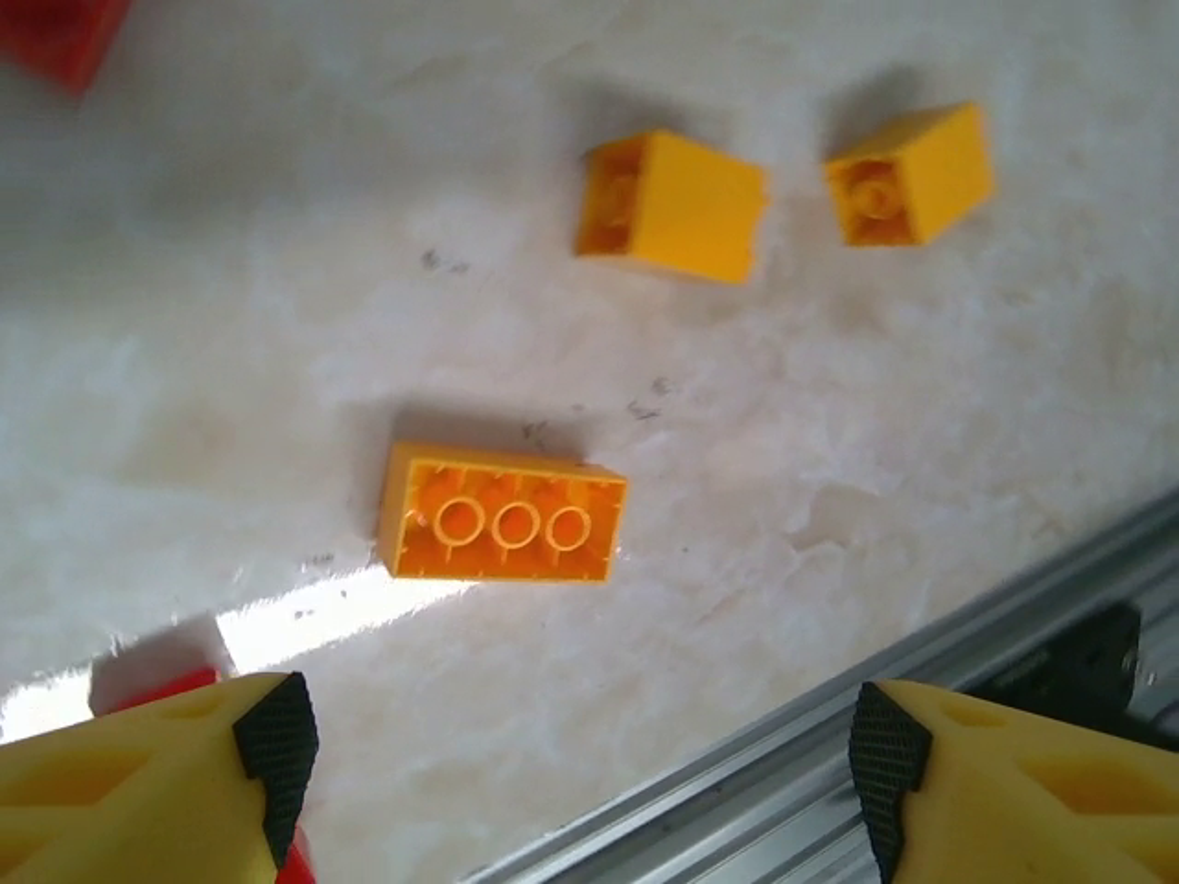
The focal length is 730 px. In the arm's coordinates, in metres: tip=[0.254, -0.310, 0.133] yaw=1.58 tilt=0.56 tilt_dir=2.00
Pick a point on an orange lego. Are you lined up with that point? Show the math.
Orange lego: at (465, 514)
Where the gripper would land: (363, 484)
Offset right in the picture ≈ 0.021 m
Offset up in the picture ≈ -0.006 m
Picture right, in the arm's axes = (cos(yaw), sin(yaw)) = (cos(1.58), sin(1.58)) = (-0.009, 1.000)
Picture up, in the arm's axes = (-sin(yaw), cos(yaw)) = (-1.000, -0.009)
Move = offset right · picture right + offset up · picture up = 0.021 · (-0.009, 1.000) + (-0.006) · (-1.000, -0.009) = (0.006, 0.021) m
New position = tip + move = (0.254, -0.310) + (0.006, 0.021) = (0.260, -0.289) m
Distance to move = √(0.006² + 0.021²) = 0.022 m
Lined up (within 0.02 m)? 0.022 ≥ 0.02, so no
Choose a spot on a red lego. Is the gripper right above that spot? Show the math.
Red lego: at (59, 37)
Where the gripper would land: (363, 484)
Offset right in the picture ≈ -0.053 m
Offset up in the picture ≈ 0.097 m
Picture right, in the arm's axes = (cos(yaw), sin(yaw)) = (cos(1.58), sin(1.58)) = (-0.009, 1.000)
Picture up, in the arm's axes = (-sin(yaw), cos(yaw)) = (-1.000, -0.009)
Move = offset right · picture right + offset up · picture up = -0.053 · (-0.009, 1.000) + 0.097 · (-1.000, -0.009) = (-0.097, -0.054) m
New position = tip + move = (0.254, -0.310) + (-0.097, -0.054) = (0.157, -0.364) m
Distance to move = √((-0.097)² + (-0.054)²) = 0.111 m
Lined up (within 0.02 m)? 0.111 ≥ 0.02, so no
